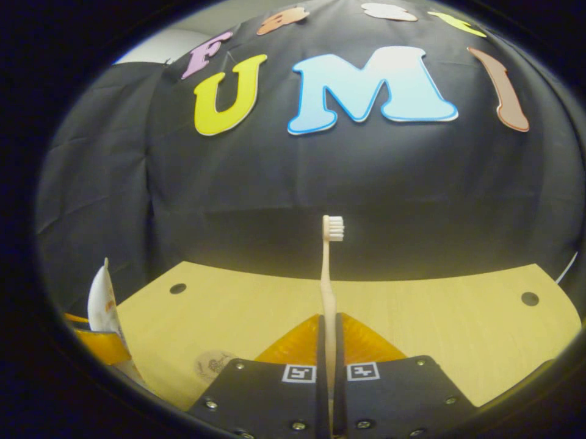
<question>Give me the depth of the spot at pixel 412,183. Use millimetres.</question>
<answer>318</answer>
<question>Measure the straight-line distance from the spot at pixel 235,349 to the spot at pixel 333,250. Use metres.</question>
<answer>0.311</answer>
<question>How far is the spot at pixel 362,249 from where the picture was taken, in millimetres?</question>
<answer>396</answer>
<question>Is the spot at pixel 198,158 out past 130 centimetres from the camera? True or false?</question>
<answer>false</answer>
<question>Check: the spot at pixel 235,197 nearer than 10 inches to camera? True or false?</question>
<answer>false</answer>
